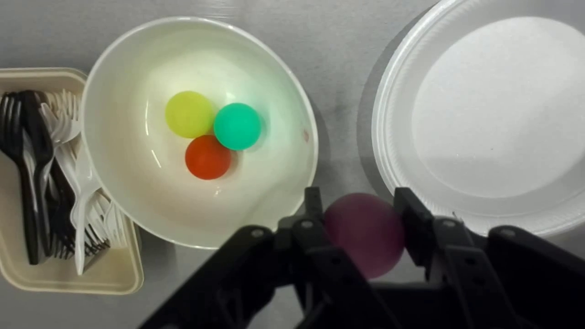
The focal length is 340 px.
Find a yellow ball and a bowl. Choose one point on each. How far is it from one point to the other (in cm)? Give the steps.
Yellow ball: at (188, 114), depth ≈ 27.7 cm
Bowl: at (146, 187), depth ≈ 28.8 cm
Gap in the image plane ≈ 7.2 cm
Depth gap = 28.8 - 27.7 = 1.1 cm
Total distance = √(gap in the image plane² + depth gap²) = √(7.2² + 1.1²) = 7.3 cm
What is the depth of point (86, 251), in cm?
35.3
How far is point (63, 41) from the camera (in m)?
0.304
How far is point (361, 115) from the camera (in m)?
0.301
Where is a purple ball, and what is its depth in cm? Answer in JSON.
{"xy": [364, 238], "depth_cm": 14.7}
